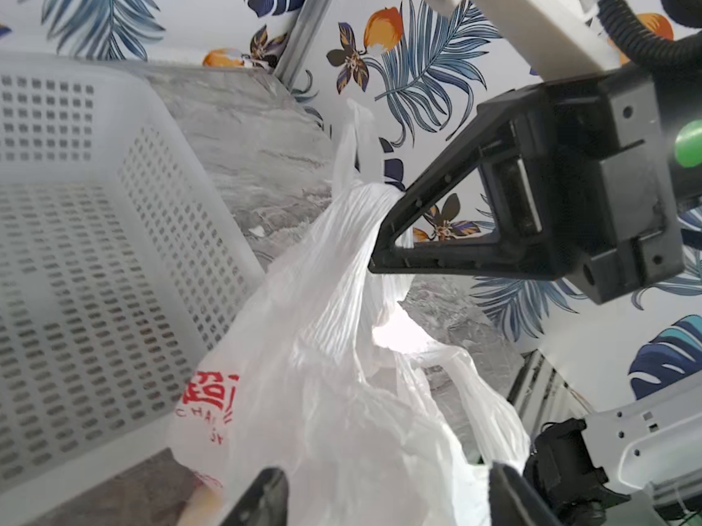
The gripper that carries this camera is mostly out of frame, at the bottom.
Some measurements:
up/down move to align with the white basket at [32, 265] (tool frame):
down by 8 cm
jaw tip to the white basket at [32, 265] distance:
41 cm
